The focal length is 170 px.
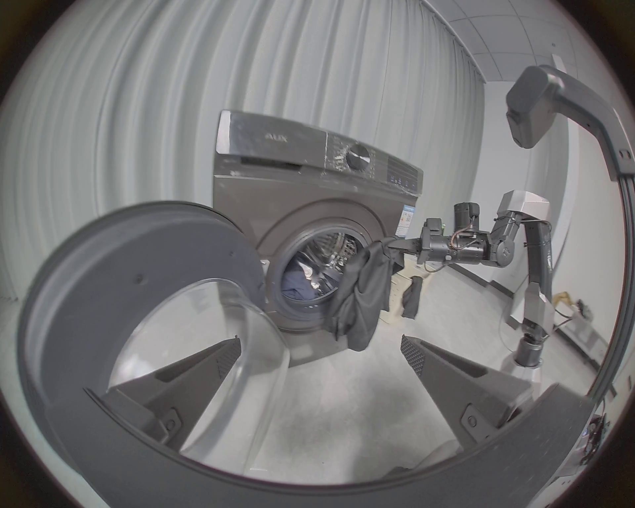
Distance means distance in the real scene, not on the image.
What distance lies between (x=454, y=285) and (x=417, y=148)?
1.573m

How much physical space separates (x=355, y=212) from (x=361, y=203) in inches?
1.11

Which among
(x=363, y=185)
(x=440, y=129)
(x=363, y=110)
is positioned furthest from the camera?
(x=440, y=129)

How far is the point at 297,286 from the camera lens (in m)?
0.604

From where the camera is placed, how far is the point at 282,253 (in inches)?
15.89

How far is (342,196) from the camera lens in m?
0.393

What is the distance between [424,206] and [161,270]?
5.871 feet

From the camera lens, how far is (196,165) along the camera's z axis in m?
0.615

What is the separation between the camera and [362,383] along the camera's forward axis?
2.044ft

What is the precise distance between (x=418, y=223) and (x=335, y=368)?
1449mm

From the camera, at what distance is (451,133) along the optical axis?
3.741 ft

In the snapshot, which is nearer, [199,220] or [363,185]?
[199,220]

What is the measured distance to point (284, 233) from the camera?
15.28 inches

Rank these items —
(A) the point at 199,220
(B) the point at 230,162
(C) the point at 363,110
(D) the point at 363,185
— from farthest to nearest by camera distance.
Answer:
(C) the point at 363,110, (D) the point at 363,185, (B) the point at 230,162, (A) the point at 199,220

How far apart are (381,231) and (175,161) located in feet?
2.876

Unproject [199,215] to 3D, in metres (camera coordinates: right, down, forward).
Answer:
(-0.120, -0.039, 0.152)

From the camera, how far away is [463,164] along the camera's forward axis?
1.421 meters

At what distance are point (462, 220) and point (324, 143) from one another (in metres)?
0.327

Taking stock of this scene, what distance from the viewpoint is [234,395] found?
0.899ft

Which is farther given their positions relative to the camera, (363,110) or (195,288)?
(363,110)

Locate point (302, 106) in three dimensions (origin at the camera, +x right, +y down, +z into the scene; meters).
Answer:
(-0.073, -0.709, 0.674)

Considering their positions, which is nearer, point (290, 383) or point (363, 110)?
point (290, 383)

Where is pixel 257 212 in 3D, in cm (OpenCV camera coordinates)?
(-12.0, -8.3, 33.4)
